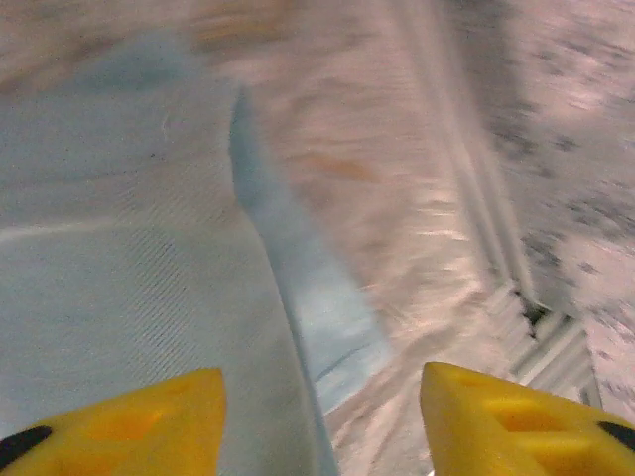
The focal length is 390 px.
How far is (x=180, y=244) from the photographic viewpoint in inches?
6.98

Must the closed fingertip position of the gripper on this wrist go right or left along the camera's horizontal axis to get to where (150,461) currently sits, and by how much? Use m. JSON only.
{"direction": "left", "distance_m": 0.026}

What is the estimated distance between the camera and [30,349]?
0.16m

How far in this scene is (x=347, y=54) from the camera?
187 mm

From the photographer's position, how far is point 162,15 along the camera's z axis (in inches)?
5.89

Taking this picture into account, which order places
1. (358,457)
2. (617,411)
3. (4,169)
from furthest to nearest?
1. (617,411)
2. (358,457)
3. (4,169)

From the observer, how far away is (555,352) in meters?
0.35

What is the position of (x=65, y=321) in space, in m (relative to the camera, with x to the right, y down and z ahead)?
(-0.109, 0.036, 0.165)

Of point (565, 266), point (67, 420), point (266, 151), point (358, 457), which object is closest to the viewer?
point (67, 420)

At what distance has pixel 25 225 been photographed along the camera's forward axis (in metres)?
0.15

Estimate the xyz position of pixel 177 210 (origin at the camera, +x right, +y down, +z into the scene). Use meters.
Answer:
(-0.063, -0.012, 0.173)

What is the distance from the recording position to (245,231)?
0.19m

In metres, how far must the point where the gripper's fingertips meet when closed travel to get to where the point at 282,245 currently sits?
0.11

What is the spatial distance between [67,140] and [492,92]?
23.6 centimetres

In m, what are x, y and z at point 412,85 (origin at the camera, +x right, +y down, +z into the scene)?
(0.050, -0.082, 0.208)

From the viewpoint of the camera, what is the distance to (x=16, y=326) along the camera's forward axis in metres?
0.16

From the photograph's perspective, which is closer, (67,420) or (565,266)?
(67,420)

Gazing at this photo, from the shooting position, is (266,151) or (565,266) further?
(565,266)

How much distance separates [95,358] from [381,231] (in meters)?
0.16

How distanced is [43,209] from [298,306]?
0.413 ft

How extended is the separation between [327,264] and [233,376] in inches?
3.06

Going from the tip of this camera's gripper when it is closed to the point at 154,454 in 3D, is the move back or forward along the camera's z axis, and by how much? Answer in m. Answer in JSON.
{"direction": "back", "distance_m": 0.036}

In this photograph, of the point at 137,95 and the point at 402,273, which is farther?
the point at 402,273

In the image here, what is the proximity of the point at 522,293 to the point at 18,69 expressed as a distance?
352 millimetres

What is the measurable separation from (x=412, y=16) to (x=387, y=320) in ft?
0.57

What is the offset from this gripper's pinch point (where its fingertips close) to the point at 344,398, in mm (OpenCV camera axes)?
(16, 68, 156)

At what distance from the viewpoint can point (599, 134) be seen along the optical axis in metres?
0.22
